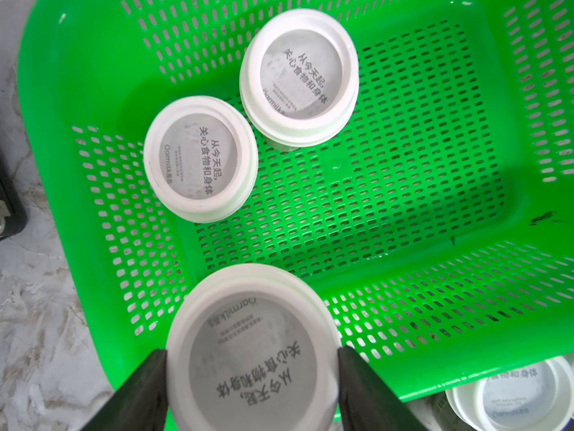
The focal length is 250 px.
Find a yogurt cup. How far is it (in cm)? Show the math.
Location: (201, 155)
Edge pixels: (145, 169), (256, 149)
Span in pixels = sqrt((256 - 145)**2 + (169 - 149)**2) = 113 px
Real span ~ 6.7 cm
Distance from the camera = focal length * real span / span in pixels = 250 * 6.7 / 113 = 14.8 cm
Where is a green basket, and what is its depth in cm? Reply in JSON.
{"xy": [436, 218], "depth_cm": 21.7}
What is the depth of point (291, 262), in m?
0.223
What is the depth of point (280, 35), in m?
0.141
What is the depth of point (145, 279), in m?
0.170
